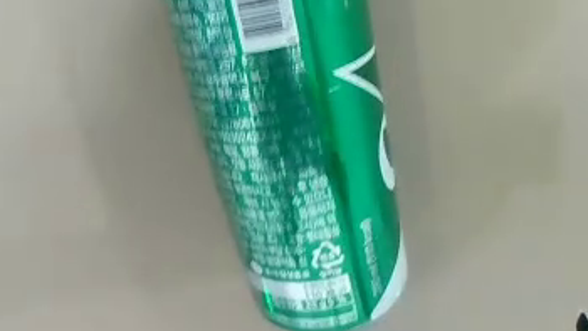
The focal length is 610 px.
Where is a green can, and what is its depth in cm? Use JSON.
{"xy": [284, 99], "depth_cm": 14.3}
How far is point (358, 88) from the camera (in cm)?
15.1
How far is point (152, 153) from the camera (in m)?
0.19
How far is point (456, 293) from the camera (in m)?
0.25
